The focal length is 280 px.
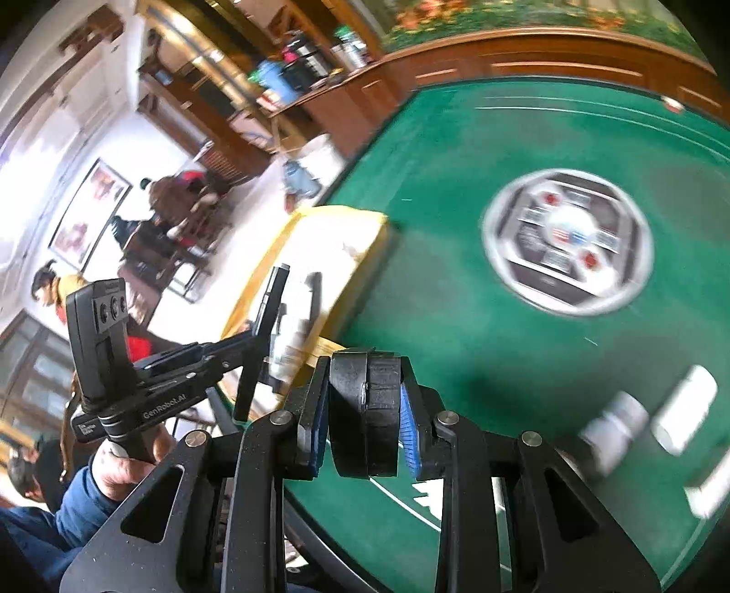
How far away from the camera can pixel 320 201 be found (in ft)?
1.611

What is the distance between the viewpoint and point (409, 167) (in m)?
0.409

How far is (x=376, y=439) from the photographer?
0.098 meters

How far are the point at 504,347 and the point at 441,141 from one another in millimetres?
354

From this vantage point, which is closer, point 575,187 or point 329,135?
point 575,187

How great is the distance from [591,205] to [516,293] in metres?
0.142

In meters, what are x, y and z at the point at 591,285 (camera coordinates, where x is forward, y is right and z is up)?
(0.191, 0.207, 0.012)

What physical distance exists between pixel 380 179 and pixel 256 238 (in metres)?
2.169

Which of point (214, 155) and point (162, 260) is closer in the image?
point (162, 260)

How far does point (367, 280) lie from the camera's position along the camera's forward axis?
12.60 inches

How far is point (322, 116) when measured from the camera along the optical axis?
4.624ft

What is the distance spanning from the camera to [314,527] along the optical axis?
21.9 centimetres

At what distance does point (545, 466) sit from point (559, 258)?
23.4 centimetres

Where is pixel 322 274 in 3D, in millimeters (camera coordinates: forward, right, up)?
(345, -48, 31)

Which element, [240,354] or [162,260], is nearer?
[240,354]

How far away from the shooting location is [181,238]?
2.610 meters

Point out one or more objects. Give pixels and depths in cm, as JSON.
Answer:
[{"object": "black tape roll", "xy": [366, 411], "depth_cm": 9.7}, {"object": "tray", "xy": [337, 214], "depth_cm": 37.9}, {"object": "green table", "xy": [456, 296], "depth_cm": 26.7}]

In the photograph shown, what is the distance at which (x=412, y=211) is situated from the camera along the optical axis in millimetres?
357
